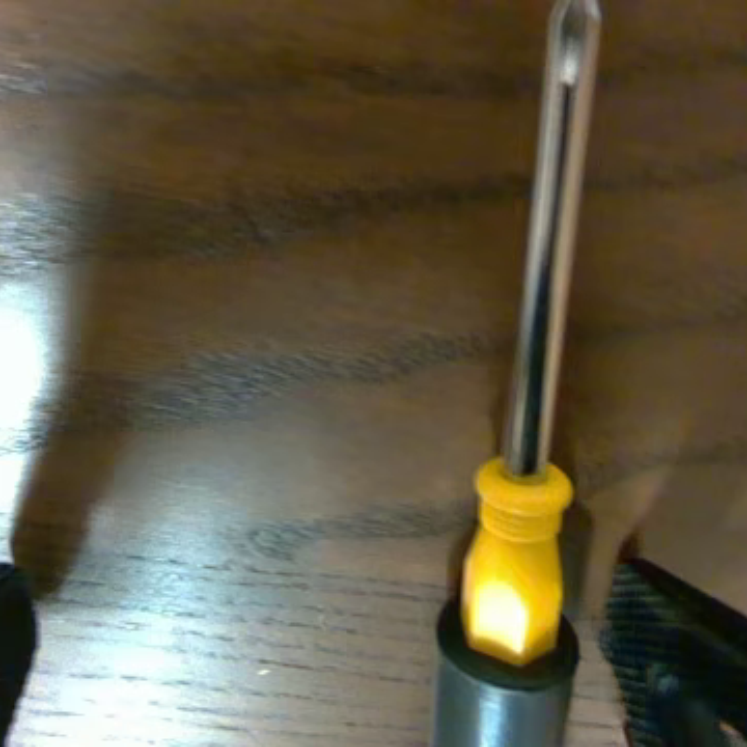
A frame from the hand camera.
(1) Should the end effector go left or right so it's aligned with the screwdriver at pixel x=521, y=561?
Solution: right
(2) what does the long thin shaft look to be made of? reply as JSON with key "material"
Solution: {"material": "metal"}
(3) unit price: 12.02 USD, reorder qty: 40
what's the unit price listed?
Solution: The unit price is 12.02 USD.
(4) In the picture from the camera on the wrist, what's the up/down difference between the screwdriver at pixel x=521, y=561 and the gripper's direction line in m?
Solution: up by 0.017 m
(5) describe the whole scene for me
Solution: A tool with a shiny metal shaft and a yellow and dark grey handle lies on a brown wood-grain surface. Dark gripper fingers show at the lower left and right edges. Bright light reflects off the surface on the left side.
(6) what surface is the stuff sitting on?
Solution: It's a dark brown wood-grain surface, likely a tabletop.
